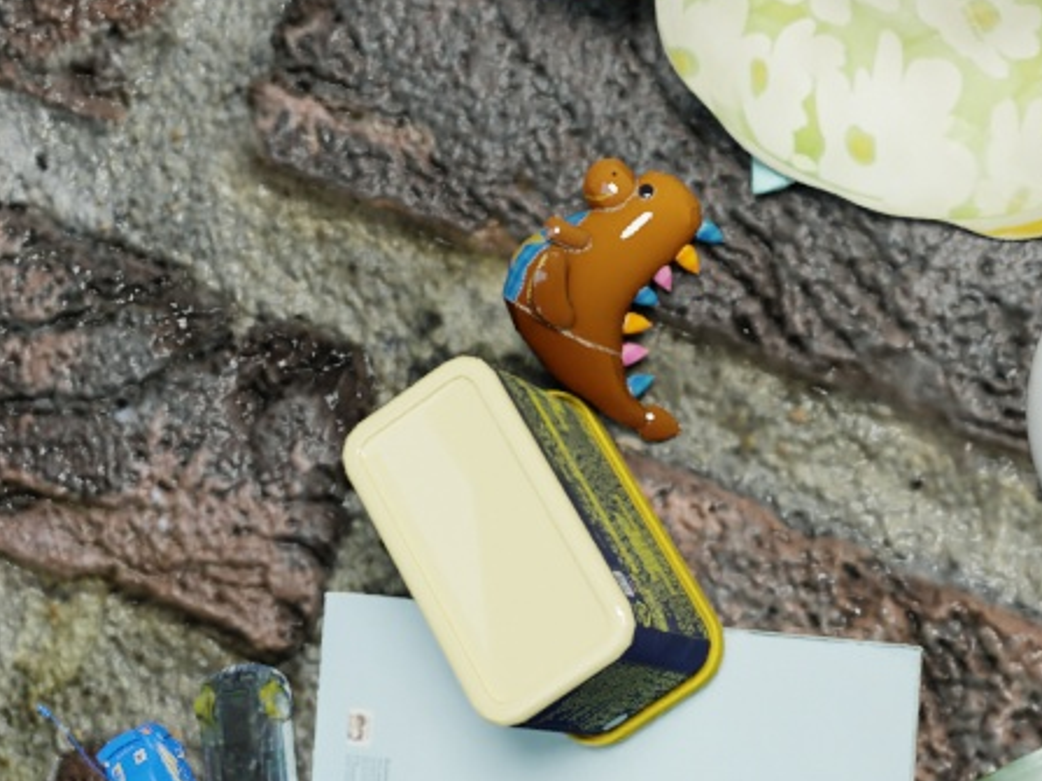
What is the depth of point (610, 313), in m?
0.82
